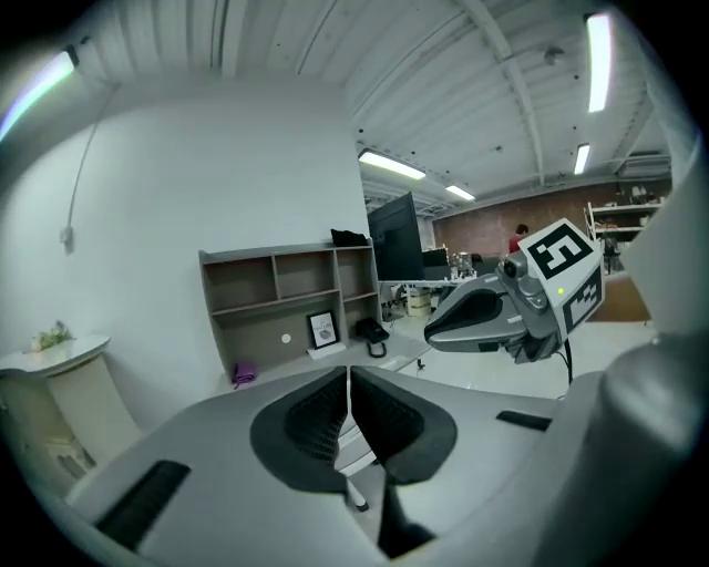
Estimate how far from the lens the point at 412,162 is. No need to be exact.
~8 ft
What's the camera depth reading for the point at 444,200? No need to be exact.
~14 ft
In this picture, how far from the camera is the point at 386,236? No need to be exact.
~5 ft
If I drew a straight line from the point at 384,189 to the point at 449,284, how long would it be? No need to be exact.
~8 ft
If I'm looking through this camera, how far away is the point at 449,284? No need to be exact.
~8 ft
Quick one: depth of the point at 384,229? No need to be exact.
~5 ft
how far is it the point at 412,162 to the point at 384,229
No need to be exact.
~7 ft
How far is the point at 293,322 from me, looking through this camera? No need to be exact.
~3 ft
